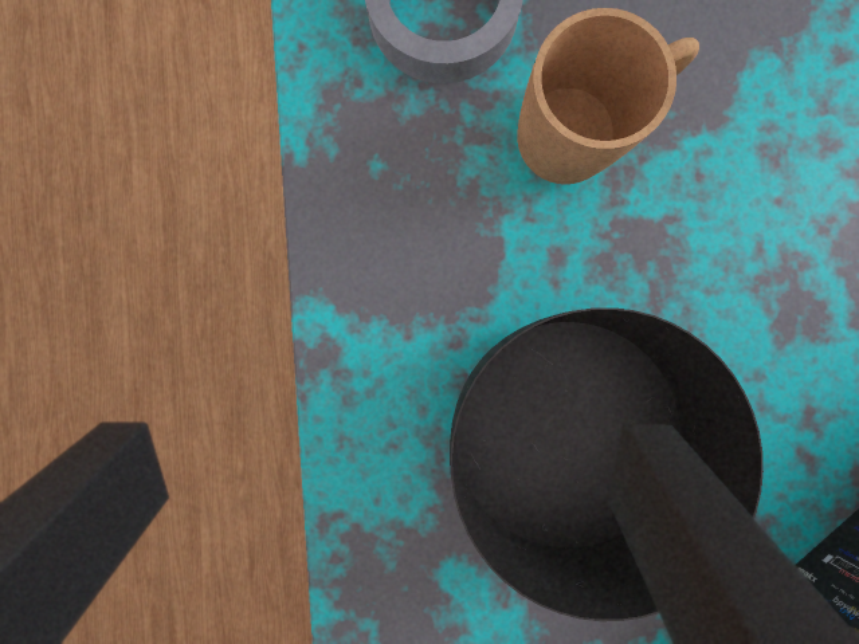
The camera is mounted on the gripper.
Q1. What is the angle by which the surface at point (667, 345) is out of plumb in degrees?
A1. 4

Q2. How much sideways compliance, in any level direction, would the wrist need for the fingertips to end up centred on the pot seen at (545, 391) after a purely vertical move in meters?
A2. 0.109

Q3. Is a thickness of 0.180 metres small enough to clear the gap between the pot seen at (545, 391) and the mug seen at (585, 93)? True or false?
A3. False.

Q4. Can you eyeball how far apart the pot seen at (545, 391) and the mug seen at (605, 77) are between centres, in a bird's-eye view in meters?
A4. 0.205

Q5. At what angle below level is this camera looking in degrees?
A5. 89

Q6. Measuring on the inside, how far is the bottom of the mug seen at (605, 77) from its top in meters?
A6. 0.066

